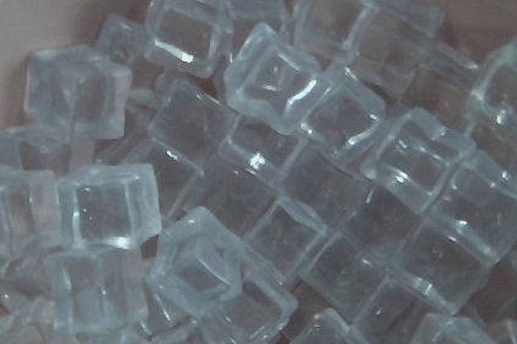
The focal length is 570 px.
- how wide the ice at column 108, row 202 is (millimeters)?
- about 27 millimeters
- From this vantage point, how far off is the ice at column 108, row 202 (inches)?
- about 6.2 inches
